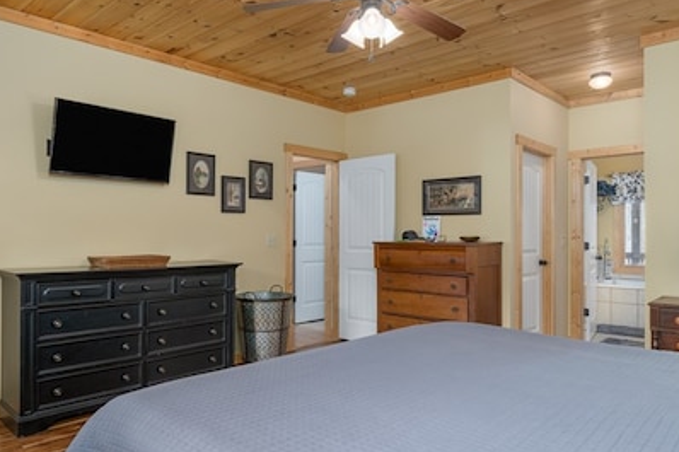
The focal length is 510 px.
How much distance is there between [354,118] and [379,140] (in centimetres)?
45

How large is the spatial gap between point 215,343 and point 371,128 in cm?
284

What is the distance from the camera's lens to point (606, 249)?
21.9ft

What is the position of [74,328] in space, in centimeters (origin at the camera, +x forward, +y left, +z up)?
(293, 158, -61)

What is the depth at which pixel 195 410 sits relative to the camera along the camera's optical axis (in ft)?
4.14

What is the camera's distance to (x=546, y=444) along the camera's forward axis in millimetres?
1091

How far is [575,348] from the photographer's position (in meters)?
2.02

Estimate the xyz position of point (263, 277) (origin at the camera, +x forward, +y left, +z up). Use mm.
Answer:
(4687, 715, -478)

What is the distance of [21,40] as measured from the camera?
3182 millimetres

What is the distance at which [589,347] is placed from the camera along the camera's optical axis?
80.7 inches

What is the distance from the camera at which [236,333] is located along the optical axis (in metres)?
4.34

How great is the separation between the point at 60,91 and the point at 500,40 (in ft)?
10.2

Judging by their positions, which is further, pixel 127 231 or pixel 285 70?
pixel 285 70

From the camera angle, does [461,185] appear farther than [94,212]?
Yes

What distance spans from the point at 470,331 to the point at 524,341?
0.25 m

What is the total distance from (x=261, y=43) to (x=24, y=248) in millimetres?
2162

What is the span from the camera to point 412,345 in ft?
6.69

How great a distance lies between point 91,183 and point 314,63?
1.99 metres

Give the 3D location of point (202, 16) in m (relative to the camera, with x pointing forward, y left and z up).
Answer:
(3.28, 0.90, 1.36)

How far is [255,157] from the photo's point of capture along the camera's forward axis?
4.62 meters

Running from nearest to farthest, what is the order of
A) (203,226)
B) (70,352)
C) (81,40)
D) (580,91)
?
1. (70,352)
2. (81,40)
3. (203,226)
4. (580,91)

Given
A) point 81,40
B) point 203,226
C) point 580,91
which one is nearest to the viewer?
point 81,40

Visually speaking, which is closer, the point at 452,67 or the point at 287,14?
the point at 287,14
